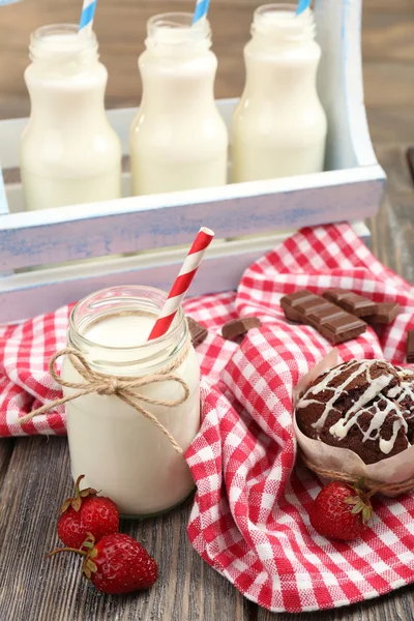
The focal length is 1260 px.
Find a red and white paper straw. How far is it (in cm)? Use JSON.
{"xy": [182, 283], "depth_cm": 68.7}
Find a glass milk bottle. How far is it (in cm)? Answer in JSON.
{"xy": [115, 420], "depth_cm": 68.9}
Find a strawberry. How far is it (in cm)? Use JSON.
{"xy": [116, 564], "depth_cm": 65.9}
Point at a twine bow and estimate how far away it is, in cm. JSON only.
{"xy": [116, 388], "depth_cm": 67.3}
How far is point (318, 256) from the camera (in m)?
0.927
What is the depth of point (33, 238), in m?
0.847
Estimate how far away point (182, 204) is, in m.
0.871
